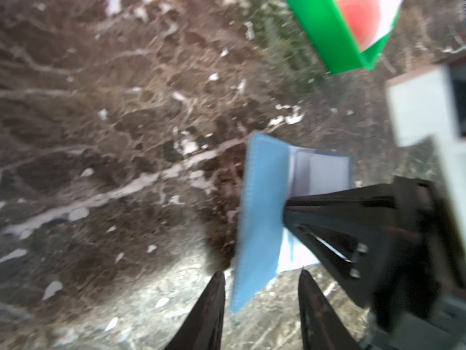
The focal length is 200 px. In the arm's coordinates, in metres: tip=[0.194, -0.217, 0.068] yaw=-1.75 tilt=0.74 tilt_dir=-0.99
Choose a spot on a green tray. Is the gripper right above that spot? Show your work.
Green tray: at (328, 33)
Spot straight below the gripper: (219, 247)
Error right in the picture ≈ 0.091 m
Error up in the picture ≈ 0.163 m
Picture right, in the arm's axes = (cos(yaw), sin(yaw)) = (cos(-1.75), sin(-1.75)) = (-0.178, -0.984)
Picture up, in the arm's axes = (-sin(yaw), cos(yaw)) = (0.984, -0.178)
Move = error right · picture right + error up · picture up = 0.091 · (-0.178, -0.984) + 0.163 · (0.984, -0.178) = (0.144, -0.119) m
Target = tip + move = (0.194, -0.217) + (0.144, -0.119) = (0.338, -0.336) m
Length of the move = √(0.144² + (-0.119)²) = 0.187 m
Lined up (within 0.02 m)? 0.187 ≥ 0.02, so no
